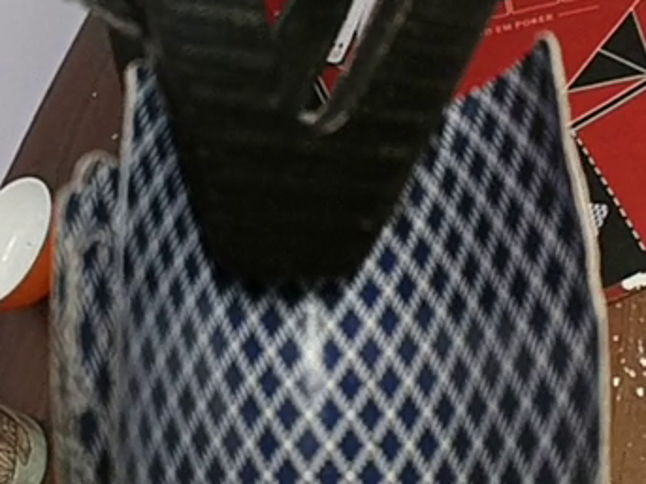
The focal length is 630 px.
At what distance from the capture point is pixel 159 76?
0.052 m

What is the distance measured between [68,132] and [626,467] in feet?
1.848

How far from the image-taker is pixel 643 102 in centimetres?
33.5

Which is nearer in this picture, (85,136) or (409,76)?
(409,76)

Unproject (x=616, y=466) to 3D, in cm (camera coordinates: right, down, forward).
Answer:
(13.7, 10.7, 26.5)

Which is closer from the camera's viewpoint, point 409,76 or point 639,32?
point 409,76

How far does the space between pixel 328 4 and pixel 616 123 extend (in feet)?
0.947

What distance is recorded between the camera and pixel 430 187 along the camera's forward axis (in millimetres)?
60

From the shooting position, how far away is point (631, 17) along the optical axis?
36.3 centimetres

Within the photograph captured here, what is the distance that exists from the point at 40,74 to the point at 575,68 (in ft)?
1.895

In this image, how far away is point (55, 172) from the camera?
575 mm

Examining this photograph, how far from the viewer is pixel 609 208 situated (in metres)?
0.319

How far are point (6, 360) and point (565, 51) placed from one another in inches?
19.33

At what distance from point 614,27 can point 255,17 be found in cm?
38.9

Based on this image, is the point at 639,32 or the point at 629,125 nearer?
the point at 629,125

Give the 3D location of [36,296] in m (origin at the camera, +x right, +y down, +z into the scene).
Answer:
(-0.226, 0.046, 0.466)

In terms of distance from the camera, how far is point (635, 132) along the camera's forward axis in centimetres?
33.0

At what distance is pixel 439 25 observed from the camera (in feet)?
0.186

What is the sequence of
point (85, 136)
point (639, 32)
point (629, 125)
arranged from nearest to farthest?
point (629, 125), point (639, 32), point (85, 136)

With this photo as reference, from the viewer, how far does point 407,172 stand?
60 millimetres

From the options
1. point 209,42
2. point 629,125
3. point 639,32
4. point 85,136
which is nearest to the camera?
point 209,42

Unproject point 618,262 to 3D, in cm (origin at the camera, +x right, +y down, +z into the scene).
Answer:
(15.3, 1.3, 30.5)

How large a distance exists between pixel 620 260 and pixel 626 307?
25mm
